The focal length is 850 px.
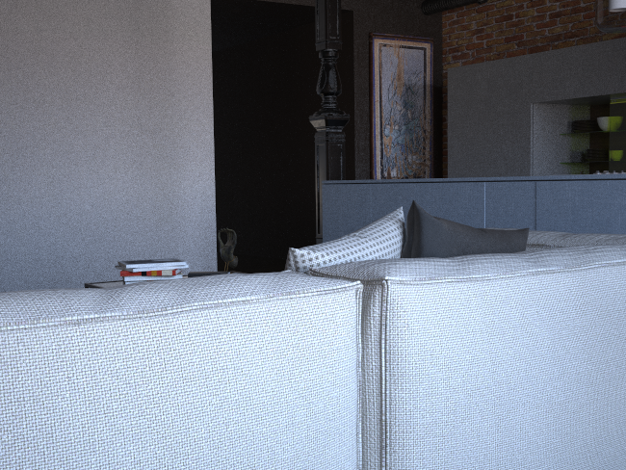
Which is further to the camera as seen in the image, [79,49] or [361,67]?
[361,67]

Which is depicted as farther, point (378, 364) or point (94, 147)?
point (94, 147)

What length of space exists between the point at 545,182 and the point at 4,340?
307cm

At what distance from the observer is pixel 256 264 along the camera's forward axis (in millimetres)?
8757

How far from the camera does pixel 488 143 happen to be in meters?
7.29

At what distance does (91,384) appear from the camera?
131cm

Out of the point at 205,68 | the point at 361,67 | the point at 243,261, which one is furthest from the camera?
the point at 243,261

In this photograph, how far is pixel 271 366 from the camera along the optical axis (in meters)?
1.50

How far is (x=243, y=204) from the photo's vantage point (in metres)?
9.91

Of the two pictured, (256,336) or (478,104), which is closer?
(256,336)

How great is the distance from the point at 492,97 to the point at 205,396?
6.21 meters

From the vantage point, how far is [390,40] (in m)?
8.25

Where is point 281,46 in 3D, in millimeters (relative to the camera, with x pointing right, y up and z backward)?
(-335, 1989, -9076)

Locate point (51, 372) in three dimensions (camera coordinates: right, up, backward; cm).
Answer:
(-40, -21, -128)

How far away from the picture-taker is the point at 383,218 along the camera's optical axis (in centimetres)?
222

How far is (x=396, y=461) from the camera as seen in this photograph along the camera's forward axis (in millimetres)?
1696

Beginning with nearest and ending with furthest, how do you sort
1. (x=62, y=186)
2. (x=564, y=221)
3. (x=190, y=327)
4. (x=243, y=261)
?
(x=190, y=327)
(x=564, y=221)
(x=62, y=186)
(x=243, y=261)

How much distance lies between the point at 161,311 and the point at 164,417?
175mm

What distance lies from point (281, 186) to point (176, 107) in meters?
2.35

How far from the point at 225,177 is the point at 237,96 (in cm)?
98

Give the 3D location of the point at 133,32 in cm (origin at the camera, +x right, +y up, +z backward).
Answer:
(-144, 162, -681)

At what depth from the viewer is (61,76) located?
649cm

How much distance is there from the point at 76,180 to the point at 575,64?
390 cm
